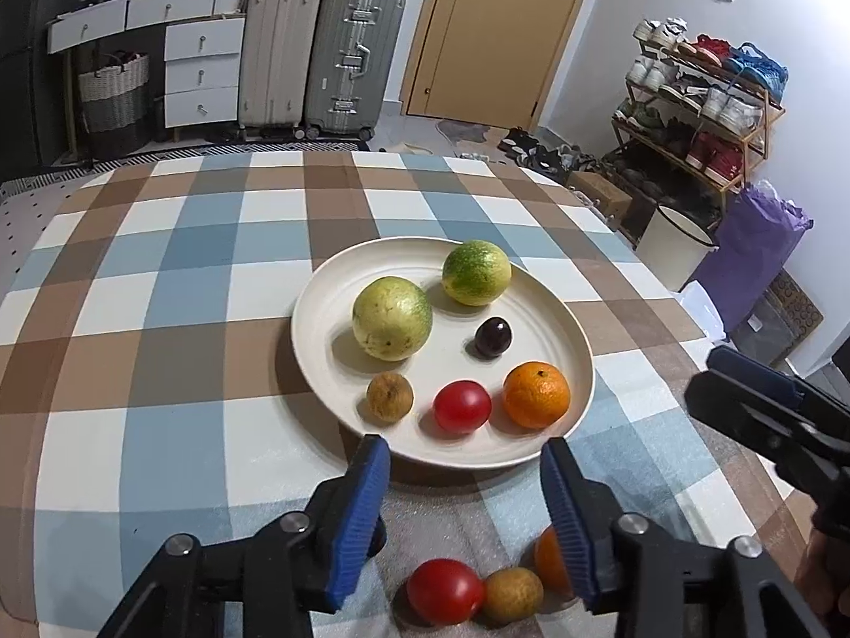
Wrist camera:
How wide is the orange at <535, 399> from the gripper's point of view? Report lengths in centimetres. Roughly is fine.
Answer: That'd be about 4 cm.
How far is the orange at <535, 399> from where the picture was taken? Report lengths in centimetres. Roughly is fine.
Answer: 22 cm from the camera.
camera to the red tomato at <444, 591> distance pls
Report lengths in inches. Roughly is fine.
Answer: Looks like 6 in.
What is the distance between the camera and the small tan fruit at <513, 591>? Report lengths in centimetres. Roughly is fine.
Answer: Looks like 15 cm.
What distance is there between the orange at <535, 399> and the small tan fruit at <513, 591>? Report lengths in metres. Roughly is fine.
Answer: Close to 0.11 m.
